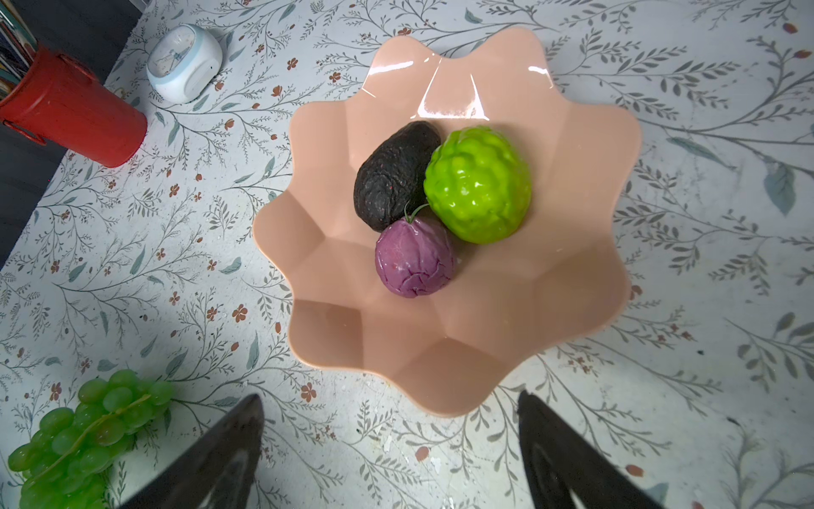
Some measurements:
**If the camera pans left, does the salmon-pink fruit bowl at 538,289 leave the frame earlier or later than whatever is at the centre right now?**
earlier

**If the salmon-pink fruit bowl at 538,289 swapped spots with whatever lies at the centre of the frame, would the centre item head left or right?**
right

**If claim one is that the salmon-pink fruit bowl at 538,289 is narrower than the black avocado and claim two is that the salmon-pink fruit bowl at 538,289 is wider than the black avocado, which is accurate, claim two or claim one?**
claim two

